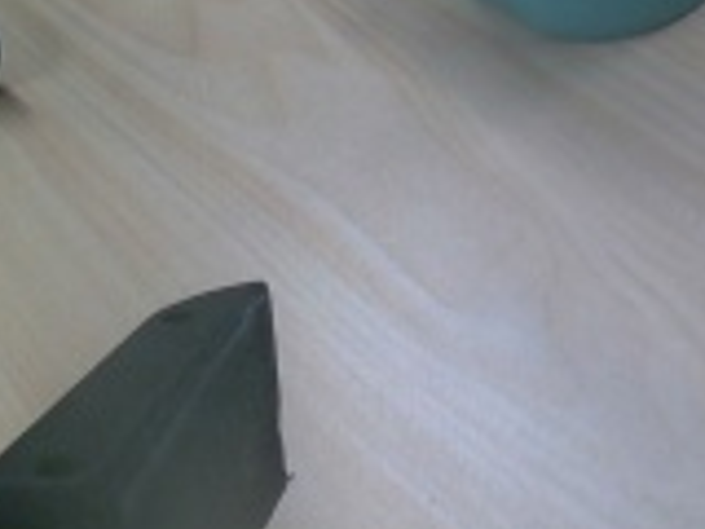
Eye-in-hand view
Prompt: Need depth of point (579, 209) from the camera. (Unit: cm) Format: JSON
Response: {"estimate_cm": 20.0}

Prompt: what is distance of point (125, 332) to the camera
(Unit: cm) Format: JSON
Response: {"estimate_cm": 21.5}

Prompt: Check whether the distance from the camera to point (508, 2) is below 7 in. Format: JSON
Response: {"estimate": false}

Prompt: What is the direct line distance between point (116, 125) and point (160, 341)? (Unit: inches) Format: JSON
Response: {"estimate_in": 7.0}

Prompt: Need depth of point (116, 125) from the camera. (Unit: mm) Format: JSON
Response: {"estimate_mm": 257}

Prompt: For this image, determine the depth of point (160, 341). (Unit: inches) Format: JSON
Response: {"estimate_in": 3.5}

